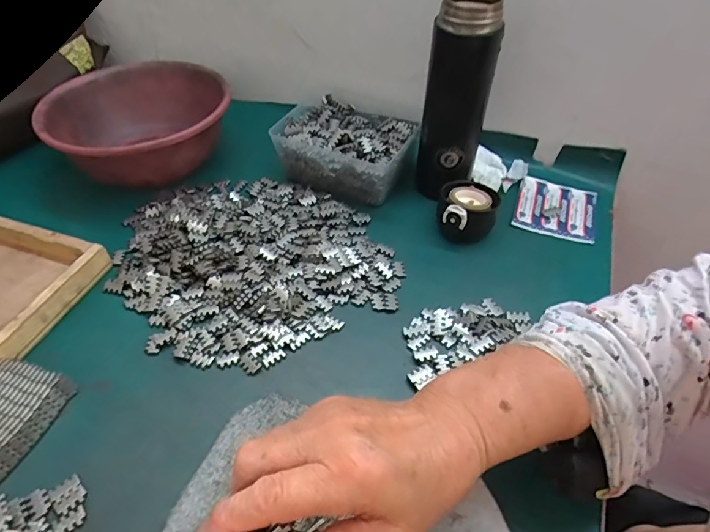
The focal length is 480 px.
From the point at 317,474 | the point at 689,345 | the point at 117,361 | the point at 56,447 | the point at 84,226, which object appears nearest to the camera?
the point at 317,474

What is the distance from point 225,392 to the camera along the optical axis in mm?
388

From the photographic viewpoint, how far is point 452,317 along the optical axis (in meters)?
0.43

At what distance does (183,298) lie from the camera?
44.0 centimetres

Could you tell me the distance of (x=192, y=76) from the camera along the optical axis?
0.61 m

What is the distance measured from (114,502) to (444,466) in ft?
0.77

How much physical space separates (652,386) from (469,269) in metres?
0.24

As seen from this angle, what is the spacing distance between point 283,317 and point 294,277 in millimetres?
48

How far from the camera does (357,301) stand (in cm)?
45.0

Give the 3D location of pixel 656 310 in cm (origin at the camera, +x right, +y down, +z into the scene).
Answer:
(18.2, 2.7, 28.8)

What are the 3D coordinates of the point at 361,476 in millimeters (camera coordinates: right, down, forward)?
(3, 98, 221)

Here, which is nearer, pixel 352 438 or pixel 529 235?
pixel 352 438

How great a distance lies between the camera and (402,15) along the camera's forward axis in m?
0.53

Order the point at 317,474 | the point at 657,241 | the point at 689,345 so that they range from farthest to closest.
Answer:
the point at 657,241 > the point at 689,345 > the point at 317,474

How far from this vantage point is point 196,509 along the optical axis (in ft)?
1.04

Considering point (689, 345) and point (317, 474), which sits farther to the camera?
point (689, 345)

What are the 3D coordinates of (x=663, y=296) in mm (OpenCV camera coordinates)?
(190, 19, 293)

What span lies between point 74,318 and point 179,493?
0.21 metres

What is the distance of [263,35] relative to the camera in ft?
2.08

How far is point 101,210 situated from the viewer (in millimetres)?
546

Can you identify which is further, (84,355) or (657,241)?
(657,241)

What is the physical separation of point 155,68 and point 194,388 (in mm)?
458

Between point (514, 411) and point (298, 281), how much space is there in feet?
0.81
